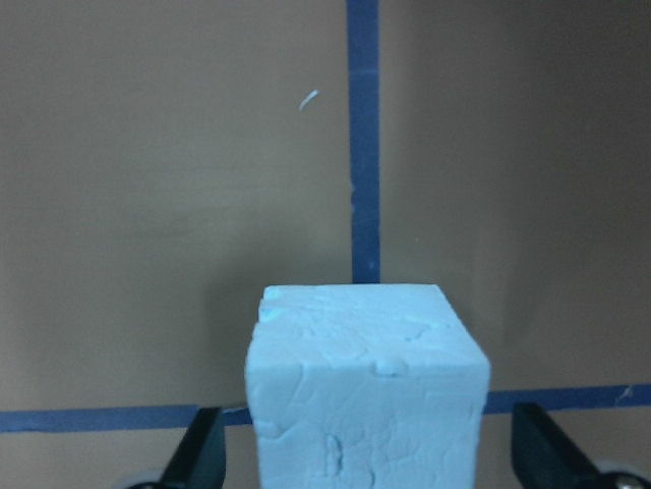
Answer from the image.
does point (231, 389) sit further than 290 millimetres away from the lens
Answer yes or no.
No.
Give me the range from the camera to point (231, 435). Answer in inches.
7.3 inches.
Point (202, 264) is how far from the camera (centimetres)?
16.6 centimetres.
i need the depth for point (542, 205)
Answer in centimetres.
16.4 centimetres.
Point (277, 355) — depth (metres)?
0.115 metres.
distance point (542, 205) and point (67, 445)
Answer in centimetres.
20.0 centimetres.
